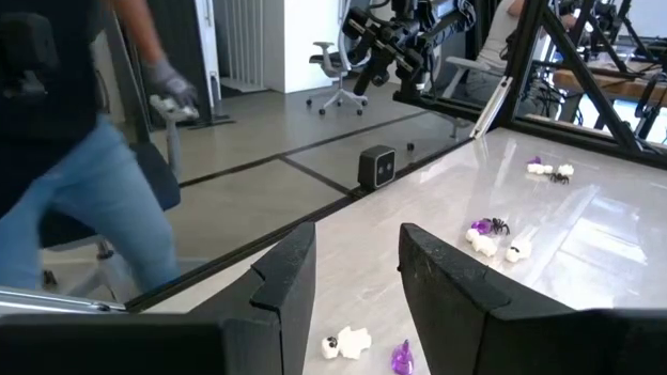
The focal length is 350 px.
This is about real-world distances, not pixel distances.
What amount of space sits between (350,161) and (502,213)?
7.810 ft

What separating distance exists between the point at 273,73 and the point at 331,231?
14.974ft

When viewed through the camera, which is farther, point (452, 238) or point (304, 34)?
point (304, 34)

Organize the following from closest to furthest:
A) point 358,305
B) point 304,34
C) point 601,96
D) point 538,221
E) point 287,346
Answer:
1. point 287,346
2. point 358,305
3. point 538,221
4. point 601,96
5. point 304,34

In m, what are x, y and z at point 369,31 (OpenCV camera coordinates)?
(0.077, -0.336, 0.744)

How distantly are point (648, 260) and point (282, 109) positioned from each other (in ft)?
12.161

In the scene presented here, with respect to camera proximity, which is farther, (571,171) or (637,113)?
(637,113)

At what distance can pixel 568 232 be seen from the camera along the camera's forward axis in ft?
1.304

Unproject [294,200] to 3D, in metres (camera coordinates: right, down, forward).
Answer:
(-0.233, 0.076, 2.077)

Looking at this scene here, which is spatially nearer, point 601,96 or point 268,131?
point 601,96

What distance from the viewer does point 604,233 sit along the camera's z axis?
1.308 ft

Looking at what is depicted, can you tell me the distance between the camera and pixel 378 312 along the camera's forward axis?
0.872ft

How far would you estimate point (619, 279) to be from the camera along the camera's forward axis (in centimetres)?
32.9

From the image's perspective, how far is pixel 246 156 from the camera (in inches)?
104.61

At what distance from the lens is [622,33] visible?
2.634 metres

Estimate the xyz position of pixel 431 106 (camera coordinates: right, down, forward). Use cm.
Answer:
(25.3, -21.0, 89.9)

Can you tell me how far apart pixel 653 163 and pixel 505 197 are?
35.9 cm

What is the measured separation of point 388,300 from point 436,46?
2.730 ft

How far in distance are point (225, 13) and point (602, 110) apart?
479.4cm

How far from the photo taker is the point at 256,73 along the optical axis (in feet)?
15.414

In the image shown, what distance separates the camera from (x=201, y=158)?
254.7 centimetres

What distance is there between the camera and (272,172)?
2.394 meters

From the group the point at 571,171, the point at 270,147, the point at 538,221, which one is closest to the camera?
the point at 538,221
